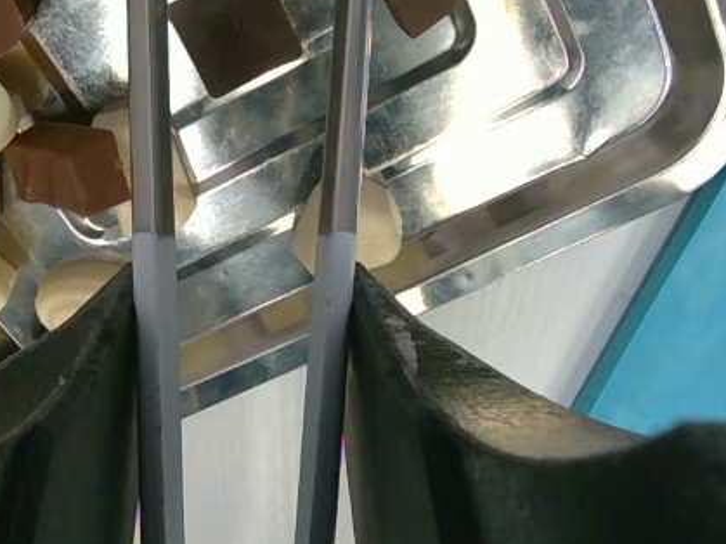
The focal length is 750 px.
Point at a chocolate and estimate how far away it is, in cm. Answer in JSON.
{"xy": [229, 19], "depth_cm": 18.7}
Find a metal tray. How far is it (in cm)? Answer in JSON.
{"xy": [565, 106], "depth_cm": 21.2}
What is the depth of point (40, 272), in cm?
24.0
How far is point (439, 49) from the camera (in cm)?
20.7
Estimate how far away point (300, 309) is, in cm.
24.1
